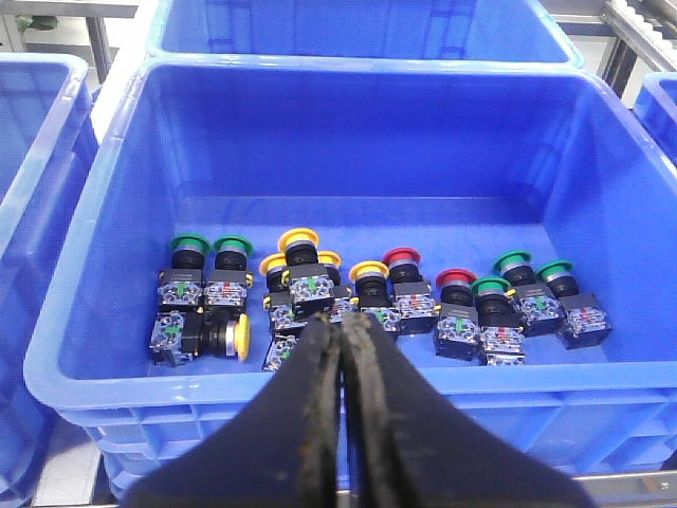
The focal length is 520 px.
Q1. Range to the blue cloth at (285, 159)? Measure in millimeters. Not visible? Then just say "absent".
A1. absent

